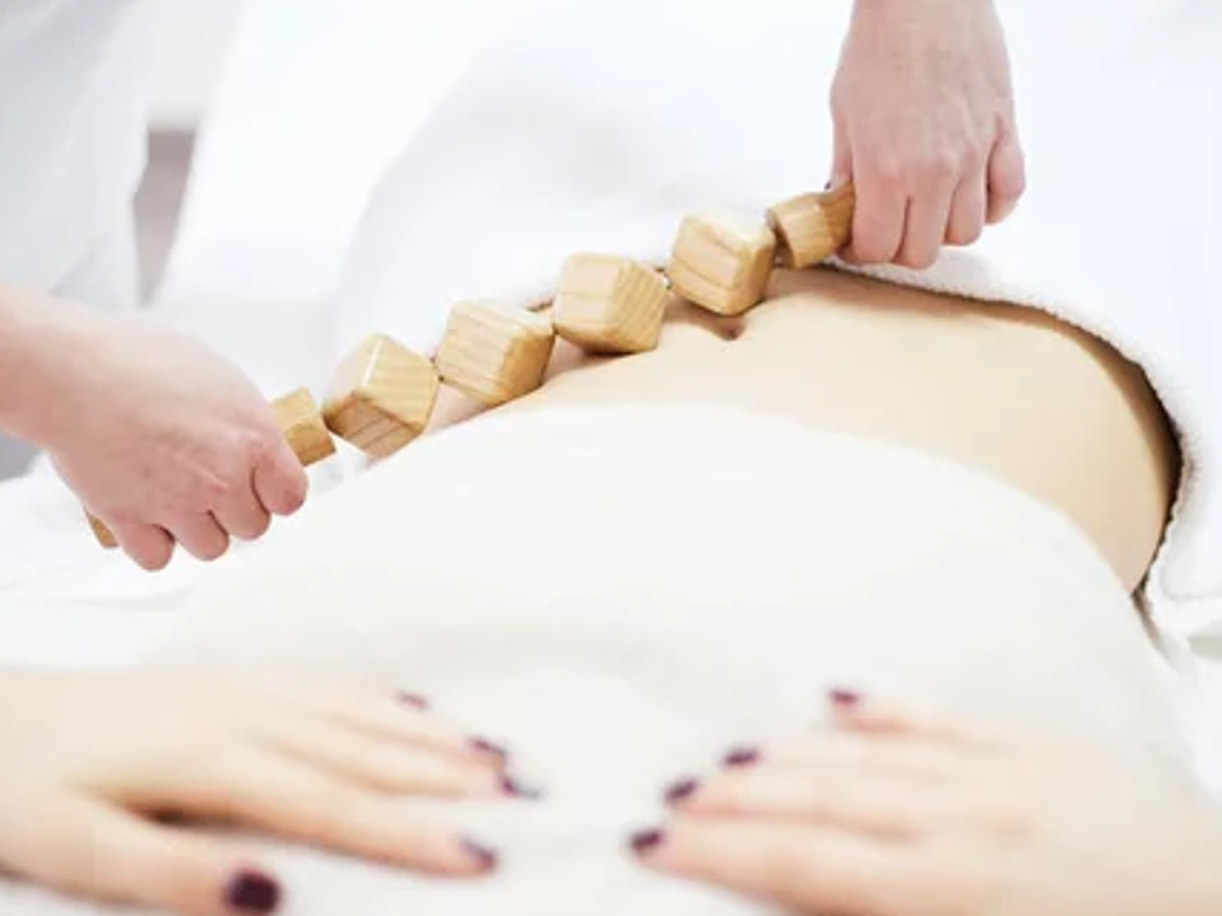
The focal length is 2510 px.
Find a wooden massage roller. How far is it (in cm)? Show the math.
Location: (576, 313)
Edges: (90, 519), (851, 210)
Size in pixels = sqrt((851 - 90)^2 + (519 - 210)^2) = 821 px
Real size: about 34.0 cm
Distance from the camera = focal length * real size / size in pixels = 2510 * 34.0 / 821 = 103.9 cm
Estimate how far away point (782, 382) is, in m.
0.979
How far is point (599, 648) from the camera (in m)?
0.808
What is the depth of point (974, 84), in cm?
103.7
